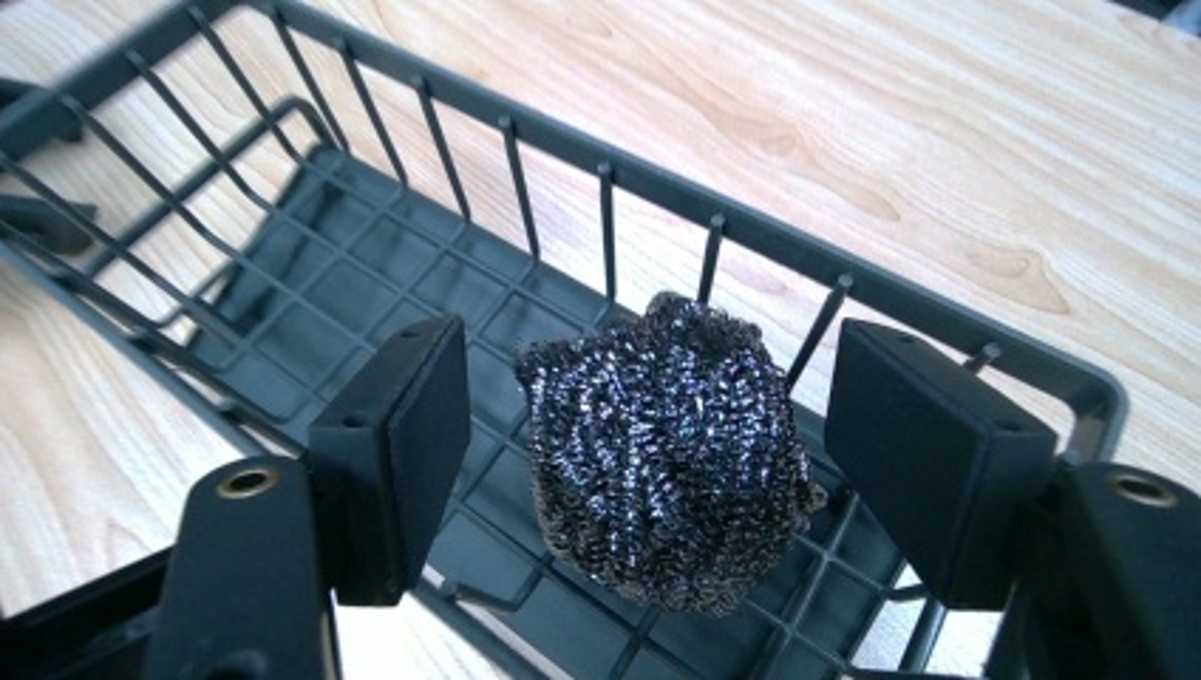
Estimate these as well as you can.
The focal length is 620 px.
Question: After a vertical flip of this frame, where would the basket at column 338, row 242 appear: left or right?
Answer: Left

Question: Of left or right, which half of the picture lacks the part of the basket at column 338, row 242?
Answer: Right

